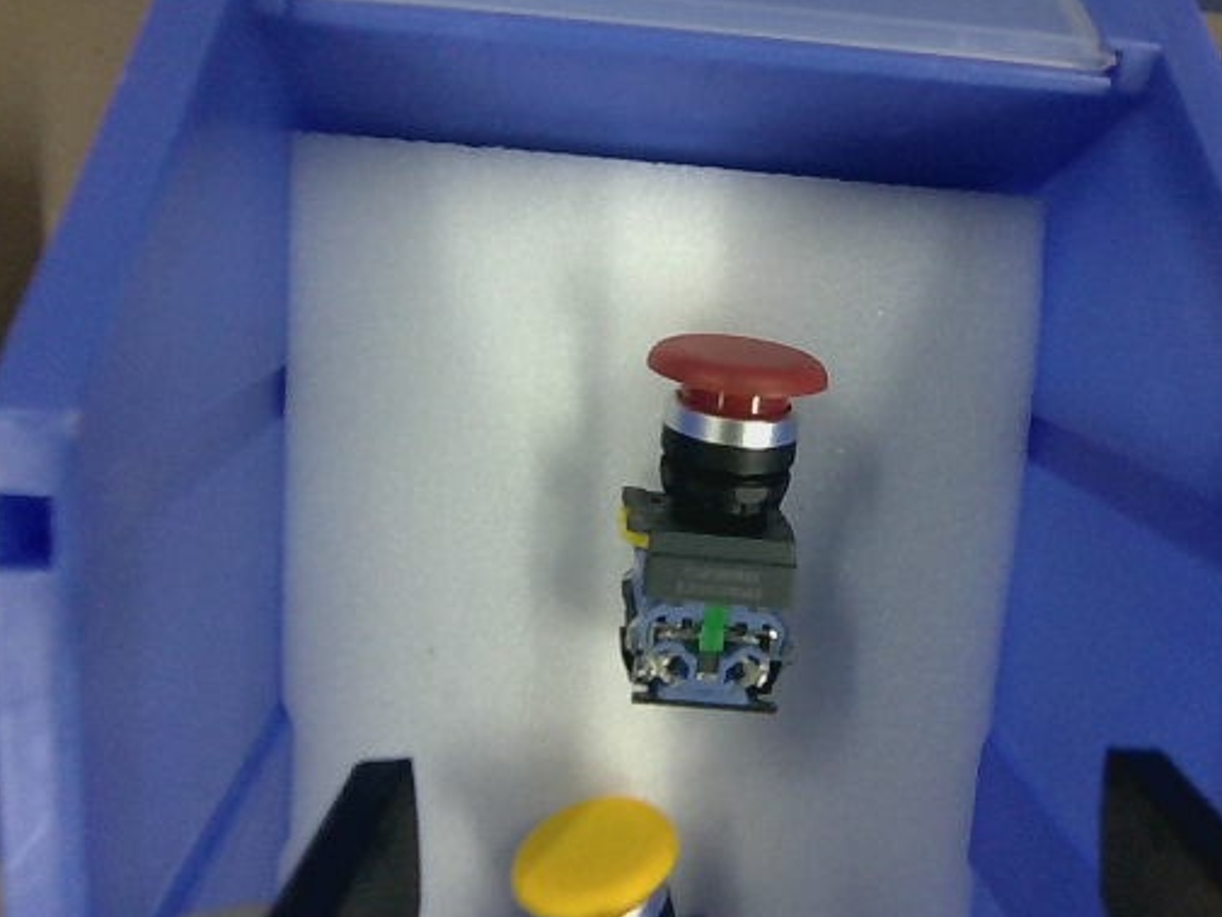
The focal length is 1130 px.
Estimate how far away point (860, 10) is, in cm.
21.9
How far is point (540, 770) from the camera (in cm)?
27.8
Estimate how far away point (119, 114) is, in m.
0.18
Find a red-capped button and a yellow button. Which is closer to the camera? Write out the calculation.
Red-capped button: pixel (739, 376), depth ≈ 22.3 cm
Yellow button: pixel (603, 852), depth ≈ 25.7 cm
Comparison: 22.3 < 25.7
Answer: red-capped button
